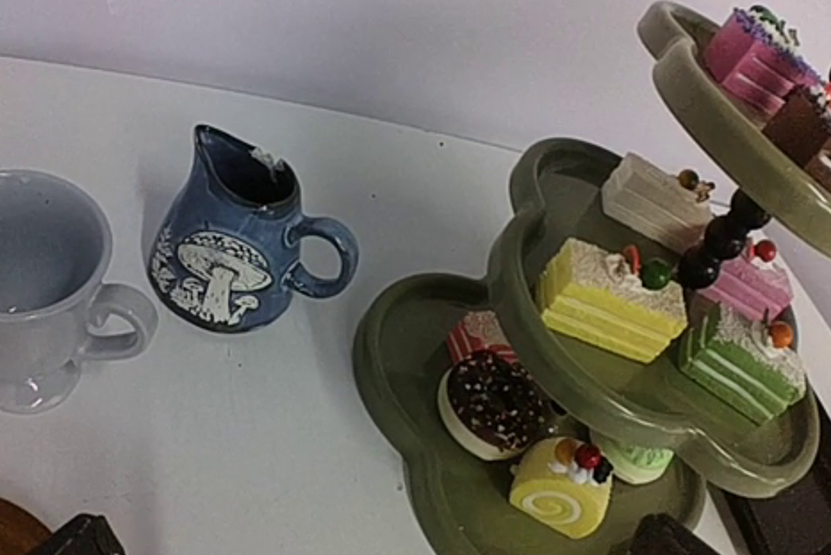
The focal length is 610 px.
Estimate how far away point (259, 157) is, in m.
0.347
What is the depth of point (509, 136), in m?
0.678
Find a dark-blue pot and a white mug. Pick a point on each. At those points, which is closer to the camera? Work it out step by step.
Dark-blue pot: at (230, 247), depth ≈ 31.9 cm
White mug: at (11, 282), depth ≈ 26.3 cm
Comparison: 26.3 < 31.9
Closer: white mug
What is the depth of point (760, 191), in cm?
17.4
